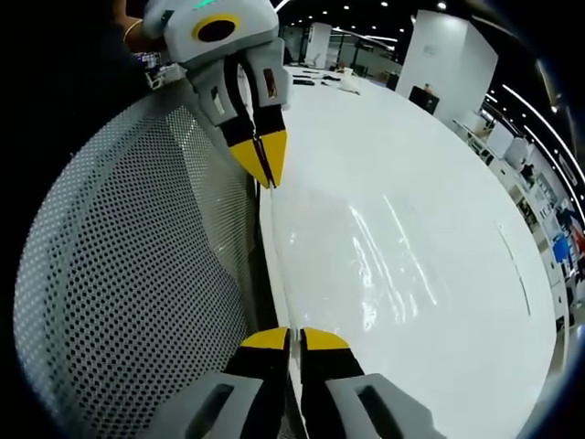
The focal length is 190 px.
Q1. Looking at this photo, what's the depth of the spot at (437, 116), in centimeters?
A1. around 157.5cm

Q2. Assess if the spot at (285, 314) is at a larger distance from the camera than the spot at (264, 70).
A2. yes

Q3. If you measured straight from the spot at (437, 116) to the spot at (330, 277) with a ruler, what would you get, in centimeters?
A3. around 270.1cm

